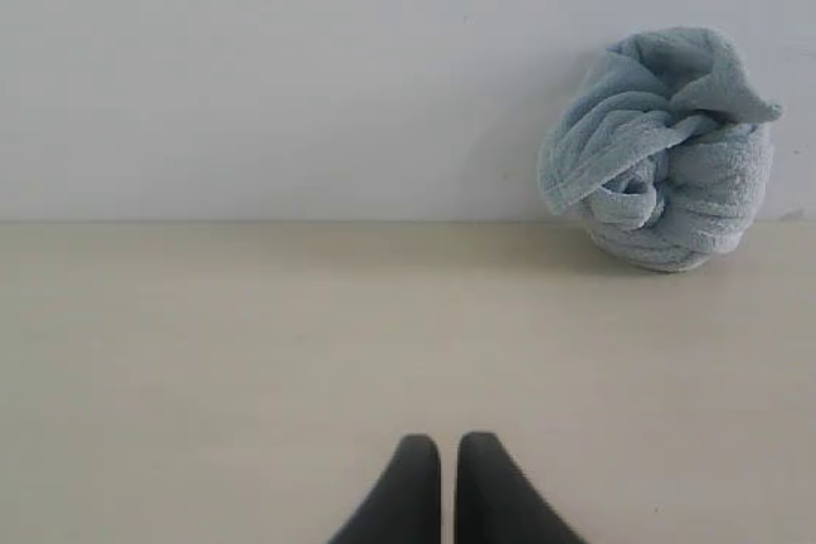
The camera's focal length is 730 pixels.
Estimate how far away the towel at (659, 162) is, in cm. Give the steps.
Actual size ≈ 17.5 cm
Edge pixels: (605, 248), (733, 48)
Apparent size = sqrt((733 - 605)^2 + (248 - 48)^2) = 237 px
Distance = focal length * actual size / apparent size = 730 * 17.5 / 237 = 53.9 cm
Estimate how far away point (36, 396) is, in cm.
45.9
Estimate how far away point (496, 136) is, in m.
0.653
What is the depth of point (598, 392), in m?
0.471
